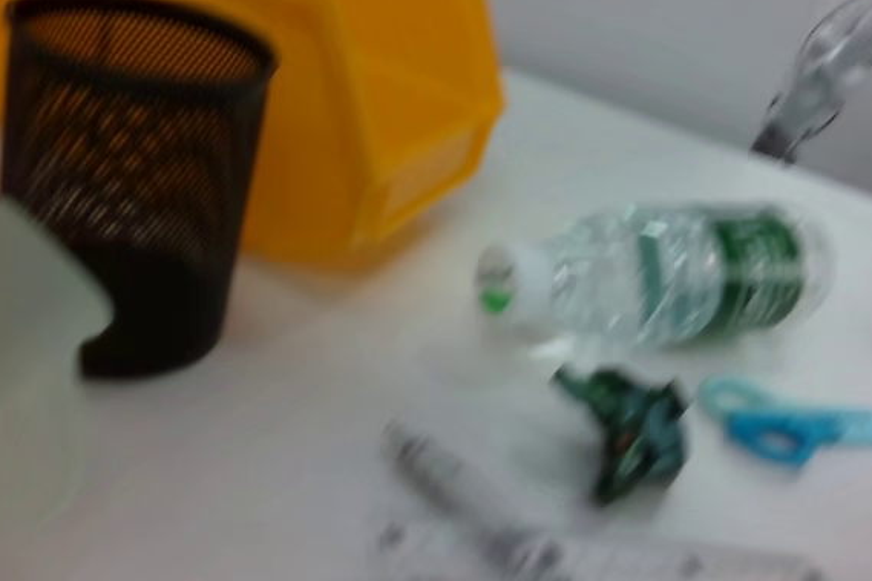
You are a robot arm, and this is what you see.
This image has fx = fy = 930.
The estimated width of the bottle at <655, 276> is 60 mm.
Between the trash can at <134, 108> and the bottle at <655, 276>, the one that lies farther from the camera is the bottle.
